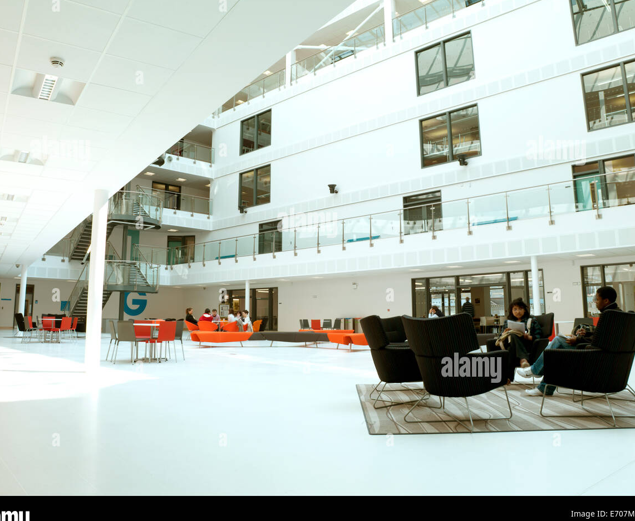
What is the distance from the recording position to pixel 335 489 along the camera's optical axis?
8.49ft

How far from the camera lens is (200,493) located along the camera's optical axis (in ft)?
8.34

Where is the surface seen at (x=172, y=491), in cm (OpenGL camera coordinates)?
(-76, -121, -257)

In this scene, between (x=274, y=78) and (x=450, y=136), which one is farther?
(x=274, y=78)

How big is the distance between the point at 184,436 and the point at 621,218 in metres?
11.0

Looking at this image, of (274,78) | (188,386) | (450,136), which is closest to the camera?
(188,386)

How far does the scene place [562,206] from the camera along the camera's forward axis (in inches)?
471

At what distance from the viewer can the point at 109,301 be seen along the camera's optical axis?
23559 millimetres

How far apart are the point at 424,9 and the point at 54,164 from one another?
1461 centimetres

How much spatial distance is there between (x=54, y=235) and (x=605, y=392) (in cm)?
1285

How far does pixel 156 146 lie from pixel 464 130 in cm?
1197

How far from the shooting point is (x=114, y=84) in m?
4.52

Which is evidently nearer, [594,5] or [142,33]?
[142,33]

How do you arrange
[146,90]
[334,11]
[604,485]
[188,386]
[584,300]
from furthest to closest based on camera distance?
1. [584,300]
2. [188,386]
3. [146,90]
4. [334,11]
5. [604,485]

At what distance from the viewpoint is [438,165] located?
15919 mm

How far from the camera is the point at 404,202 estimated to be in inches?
654

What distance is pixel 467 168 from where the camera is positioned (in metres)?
15.3

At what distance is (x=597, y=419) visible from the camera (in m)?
4.17

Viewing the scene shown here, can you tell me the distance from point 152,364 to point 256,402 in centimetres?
471

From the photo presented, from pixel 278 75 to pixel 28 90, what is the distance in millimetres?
18368

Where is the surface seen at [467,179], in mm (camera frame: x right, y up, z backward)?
(4698, 2545, -15229)

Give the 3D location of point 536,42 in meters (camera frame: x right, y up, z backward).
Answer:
(6.52, 6.49, -14.43)

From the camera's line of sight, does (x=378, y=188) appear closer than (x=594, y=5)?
No
